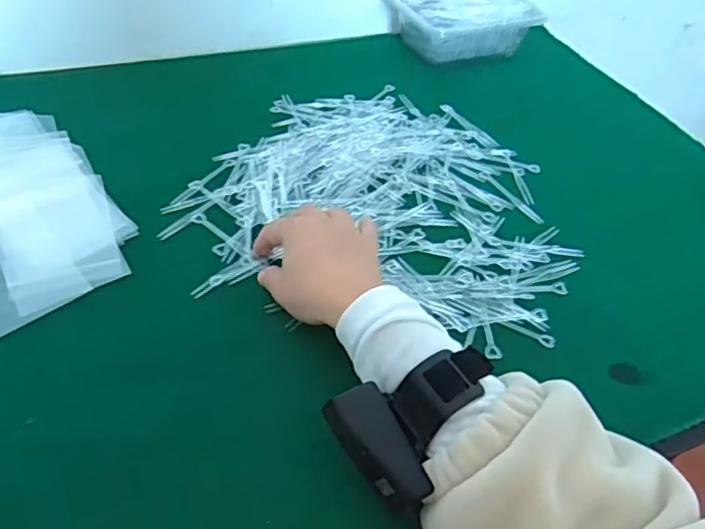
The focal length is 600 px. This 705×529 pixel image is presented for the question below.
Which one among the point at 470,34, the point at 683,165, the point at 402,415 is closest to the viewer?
the point at 402,415

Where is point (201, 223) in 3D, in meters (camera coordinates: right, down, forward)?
(-0.129, -0.035, 0.512)

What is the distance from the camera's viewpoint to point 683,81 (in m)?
1.156

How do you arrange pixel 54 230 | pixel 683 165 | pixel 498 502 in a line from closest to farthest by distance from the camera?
pixel 498 502 → pixel 54 230 → pixel 683 165

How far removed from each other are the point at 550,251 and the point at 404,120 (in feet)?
0.723

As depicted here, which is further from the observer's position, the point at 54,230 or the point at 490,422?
the point at 54,230

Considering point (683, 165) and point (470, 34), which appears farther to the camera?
point (470, 34)

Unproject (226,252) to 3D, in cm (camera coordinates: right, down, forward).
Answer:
(-10.3, -1.0, 49.4)

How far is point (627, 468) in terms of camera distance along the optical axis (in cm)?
32.3

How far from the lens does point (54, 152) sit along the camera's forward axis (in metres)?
0.542

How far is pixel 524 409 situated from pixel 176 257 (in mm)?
295

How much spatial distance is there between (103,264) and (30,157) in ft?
0.481

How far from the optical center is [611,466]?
1.030 ft

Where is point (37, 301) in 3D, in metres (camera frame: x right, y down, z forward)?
(-0.230, 0.027, 0.442)

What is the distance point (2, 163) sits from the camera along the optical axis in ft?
1.714

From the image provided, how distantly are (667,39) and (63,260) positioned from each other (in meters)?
1.100

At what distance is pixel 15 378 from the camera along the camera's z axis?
424 mm

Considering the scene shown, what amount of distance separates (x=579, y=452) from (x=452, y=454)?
0.066 m

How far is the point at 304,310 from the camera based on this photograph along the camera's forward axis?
15.97 inches

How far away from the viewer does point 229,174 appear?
0.563 metres

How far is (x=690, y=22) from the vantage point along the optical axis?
1060 mm

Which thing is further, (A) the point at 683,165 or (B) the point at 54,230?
(A) the point at 683,165

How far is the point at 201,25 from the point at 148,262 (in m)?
0.689
